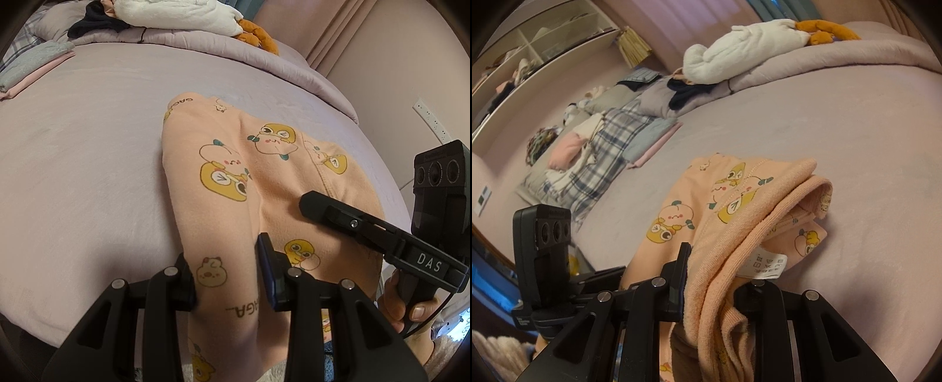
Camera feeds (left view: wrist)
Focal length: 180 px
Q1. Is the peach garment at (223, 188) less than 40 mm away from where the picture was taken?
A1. No.

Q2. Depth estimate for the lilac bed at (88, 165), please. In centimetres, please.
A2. Somewhere near 12.6 cm.

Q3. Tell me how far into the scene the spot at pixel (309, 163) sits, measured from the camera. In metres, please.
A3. The camera is 0.137 m from the spot at pixel (309, 163).

